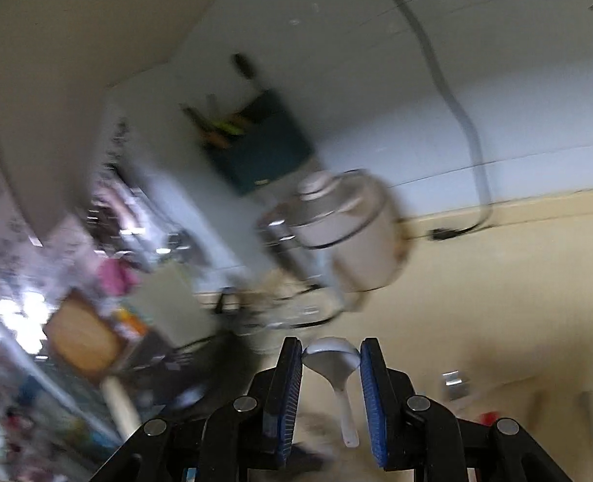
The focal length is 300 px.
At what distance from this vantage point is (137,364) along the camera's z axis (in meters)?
0.98

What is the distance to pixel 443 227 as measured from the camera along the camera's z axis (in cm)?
54.6

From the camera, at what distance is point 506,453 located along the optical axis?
0.141 feet

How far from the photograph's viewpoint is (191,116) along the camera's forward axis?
635 millimetres

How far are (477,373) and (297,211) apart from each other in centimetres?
39.3

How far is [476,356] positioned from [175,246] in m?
0.74

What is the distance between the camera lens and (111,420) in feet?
3.46

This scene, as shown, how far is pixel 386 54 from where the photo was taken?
0.42 meters

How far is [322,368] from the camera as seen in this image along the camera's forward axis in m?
0.12

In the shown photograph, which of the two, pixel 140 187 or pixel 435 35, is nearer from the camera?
pixel 435 35

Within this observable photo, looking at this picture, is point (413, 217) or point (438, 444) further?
point (413, 217)

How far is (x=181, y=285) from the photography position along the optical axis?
1.902 feet

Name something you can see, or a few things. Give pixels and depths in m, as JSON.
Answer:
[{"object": "translucent white spoon", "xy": [332, 363], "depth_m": 0.116}]

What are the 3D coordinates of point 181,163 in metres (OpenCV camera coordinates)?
(-0.268, -0.183, 0.651)

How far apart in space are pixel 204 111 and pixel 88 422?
1.42 m

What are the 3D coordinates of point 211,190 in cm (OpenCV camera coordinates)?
(-20.3, -12.1, 69.4)

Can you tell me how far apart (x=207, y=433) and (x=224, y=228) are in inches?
26.41

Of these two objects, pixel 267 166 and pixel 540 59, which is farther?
pixel 267 166
